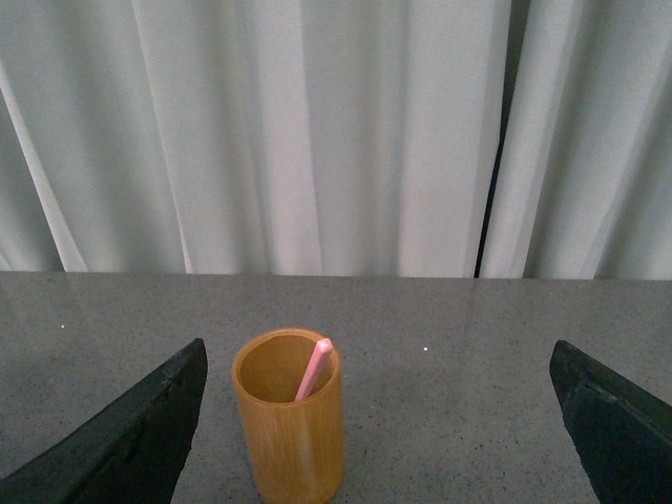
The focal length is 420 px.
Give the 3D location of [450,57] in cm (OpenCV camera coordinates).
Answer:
(13.1, -23.0, 47.7)

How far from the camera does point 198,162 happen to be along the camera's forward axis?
56.0cm

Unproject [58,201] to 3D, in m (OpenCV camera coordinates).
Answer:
(-0.399, -0.081, 0.594)

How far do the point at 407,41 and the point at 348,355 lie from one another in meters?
0.371

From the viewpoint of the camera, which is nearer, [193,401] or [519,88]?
[193,401]

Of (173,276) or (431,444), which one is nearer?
(431,444)

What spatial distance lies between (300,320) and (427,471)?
250 mm

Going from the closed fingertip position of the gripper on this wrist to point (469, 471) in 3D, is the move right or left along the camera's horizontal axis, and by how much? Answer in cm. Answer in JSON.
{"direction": "right", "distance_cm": 10.8}

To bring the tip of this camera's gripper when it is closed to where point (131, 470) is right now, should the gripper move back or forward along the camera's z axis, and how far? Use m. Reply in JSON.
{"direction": "back", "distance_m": 0.029}

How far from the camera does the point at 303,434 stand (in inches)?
11.27

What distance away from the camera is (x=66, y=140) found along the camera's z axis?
1.814 ft

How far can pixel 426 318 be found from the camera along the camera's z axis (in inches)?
21.73

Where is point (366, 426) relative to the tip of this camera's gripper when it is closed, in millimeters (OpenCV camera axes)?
(21, 142, 304)

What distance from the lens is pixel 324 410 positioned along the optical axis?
0.289 m

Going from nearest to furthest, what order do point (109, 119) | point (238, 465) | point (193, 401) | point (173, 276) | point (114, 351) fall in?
point (193, 401), point (238, 465), point (114, 351), point (109, 119), point (173, 276)

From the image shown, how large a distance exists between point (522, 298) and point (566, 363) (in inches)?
21.11

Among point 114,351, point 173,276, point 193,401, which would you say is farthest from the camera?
point 173,276

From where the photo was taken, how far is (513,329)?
53.1cm

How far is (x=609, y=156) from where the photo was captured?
1.761ft

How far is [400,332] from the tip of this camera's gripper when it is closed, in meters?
0.441

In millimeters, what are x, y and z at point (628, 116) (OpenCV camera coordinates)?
(357, -173, 507)

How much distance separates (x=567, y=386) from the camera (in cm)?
9.3

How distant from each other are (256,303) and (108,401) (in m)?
0.215

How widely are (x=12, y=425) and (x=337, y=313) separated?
370 mm

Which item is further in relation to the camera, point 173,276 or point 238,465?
point 173,276

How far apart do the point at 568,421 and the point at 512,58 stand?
0.536 m

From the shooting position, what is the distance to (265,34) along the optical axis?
47.8cm
